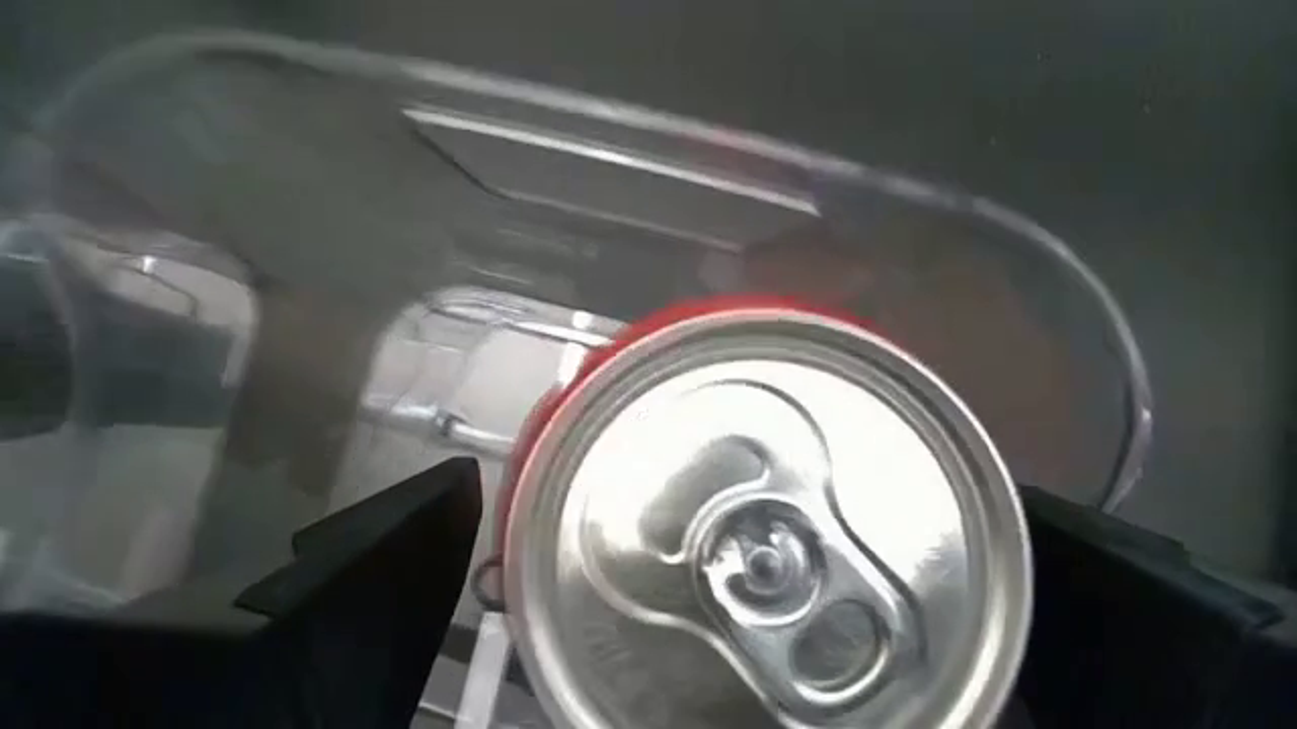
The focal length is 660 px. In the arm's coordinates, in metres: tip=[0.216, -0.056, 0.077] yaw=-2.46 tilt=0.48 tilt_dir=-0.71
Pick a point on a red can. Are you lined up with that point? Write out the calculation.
Red can: at (760, 537)
Going straight down, the gripper lands at: (713, 479)
Error right in the picture ≈ 0.005 m
Error up in the picture ≈ -0.004 m
Picture right, in the arm's axes = (cos(yaw), sin(yaw)) = (cos(-2.46), sin(-2.46)) = (-0.777, -0.630)
Picture up, in the arm's axes = (-sin(yaw), cos(yaw)) = (0.630, -0.777)
Move = error right × picture right + error up × picture up = 0.005 × (-0.777, -0.630) + (-0.004) × (0.630, -0.777) = (-0.006, 0.000) m
New position = tip + move = (0.216, -0.056) + (-0.006, 0.000) = (0.210, -0.056) m
Length of the move = √((-0.006)² + 0.000²) = 0.006 m
Lined up (within 0.02 m)? 0.006 < 0.02, so yes
